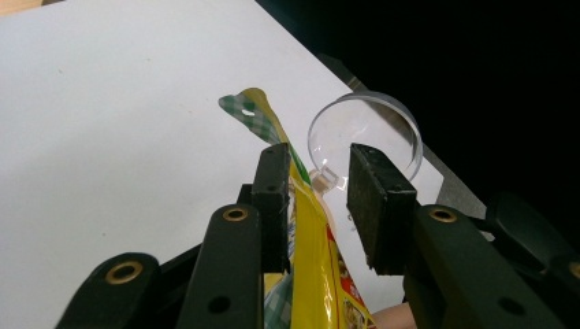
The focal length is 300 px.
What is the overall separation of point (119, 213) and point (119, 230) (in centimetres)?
1.6

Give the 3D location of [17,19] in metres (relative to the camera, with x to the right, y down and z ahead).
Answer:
(-0.268, -0.142, 0.290)

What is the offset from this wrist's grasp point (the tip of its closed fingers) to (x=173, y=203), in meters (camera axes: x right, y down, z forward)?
(-0.120, 0.029, 0.165)

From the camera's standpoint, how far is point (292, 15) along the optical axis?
0.57 meters

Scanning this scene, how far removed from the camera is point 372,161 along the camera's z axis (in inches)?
3.74

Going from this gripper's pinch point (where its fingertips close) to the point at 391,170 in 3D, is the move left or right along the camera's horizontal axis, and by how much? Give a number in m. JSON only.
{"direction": "right", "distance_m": 0.021}

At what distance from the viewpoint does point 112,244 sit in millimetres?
243

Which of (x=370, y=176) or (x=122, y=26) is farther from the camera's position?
(x=122, y=26)

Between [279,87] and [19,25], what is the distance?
27.8 centimetres

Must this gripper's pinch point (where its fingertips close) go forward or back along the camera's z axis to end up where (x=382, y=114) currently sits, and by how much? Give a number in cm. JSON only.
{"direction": "forward", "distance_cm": 8.3}

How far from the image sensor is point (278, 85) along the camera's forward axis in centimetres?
40.7

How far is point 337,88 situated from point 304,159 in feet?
0.51

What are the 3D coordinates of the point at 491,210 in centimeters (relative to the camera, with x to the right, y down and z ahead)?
(26.5, 6.0, 38.8)

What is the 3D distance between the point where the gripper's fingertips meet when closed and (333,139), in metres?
0.11

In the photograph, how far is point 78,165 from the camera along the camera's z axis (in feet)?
0.84

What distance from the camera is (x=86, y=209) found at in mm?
246

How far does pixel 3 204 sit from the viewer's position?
223 millimetres

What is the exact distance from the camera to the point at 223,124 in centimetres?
34.2

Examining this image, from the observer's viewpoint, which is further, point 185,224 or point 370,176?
point 185,224

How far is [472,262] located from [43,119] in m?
0.33

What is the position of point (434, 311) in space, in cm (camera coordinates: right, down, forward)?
(3.2, 3.3, 6.6)

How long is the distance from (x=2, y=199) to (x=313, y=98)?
347mm

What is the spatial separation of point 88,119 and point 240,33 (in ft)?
0.77

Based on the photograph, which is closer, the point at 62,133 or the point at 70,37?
the point at 62,133

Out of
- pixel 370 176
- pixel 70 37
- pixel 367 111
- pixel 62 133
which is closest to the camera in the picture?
pixel 370 176

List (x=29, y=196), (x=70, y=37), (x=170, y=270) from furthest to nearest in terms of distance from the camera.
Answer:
(x=70, y=37) > (x=29, y=196) > (x=170, y=270)

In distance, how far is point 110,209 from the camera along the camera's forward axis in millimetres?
253
